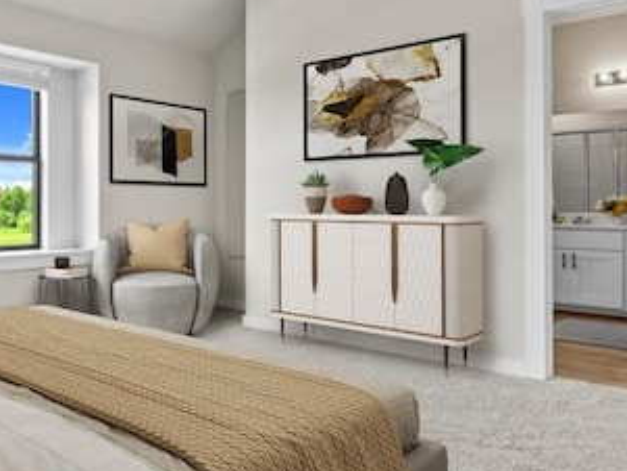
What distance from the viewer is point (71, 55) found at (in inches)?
181

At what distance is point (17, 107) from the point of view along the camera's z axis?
463 centimetres

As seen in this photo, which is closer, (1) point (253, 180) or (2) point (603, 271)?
(1) point (253, 180)

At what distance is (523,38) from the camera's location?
3.89 m

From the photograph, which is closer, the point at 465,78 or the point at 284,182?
the point at 465,78

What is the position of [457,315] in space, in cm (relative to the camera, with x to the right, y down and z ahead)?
(77, 45, 383)

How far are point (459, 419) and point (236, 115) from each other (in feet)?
12.1

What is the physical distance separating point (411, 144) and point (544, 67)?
823 millimetres

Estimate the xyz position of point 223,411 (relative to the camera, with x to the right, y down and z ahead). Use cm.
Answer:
(-21, 40, 143)

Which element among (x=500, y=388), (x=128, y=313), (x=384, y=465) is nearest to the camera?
(x=384, y=465)

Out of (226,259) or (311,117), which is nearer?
(311,117)

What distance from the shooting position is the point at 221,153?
596 centimetres

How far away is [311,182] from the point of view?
4.49m

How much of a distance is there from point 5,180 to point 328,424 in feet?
13.3

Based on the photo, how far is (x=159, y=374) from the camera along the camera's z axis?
167 cm

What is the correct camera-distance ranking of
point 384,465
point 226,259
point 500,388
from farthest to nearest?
point 226,259 → point 500,388 → point 384,465

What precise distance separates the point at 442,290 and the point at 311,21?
216cm

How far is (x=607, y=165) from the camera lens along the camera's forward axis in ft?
21.5

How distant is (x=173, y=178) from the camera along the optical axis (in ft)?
18.1

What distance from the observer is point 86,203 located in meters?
4.92

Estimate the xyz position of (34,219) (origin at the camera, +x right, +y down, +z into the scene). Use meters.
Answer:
(-2.26, -0.12, 4.78)

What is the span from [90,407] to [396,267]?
2.81m

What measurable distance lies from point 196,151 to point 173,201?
0.55 metres
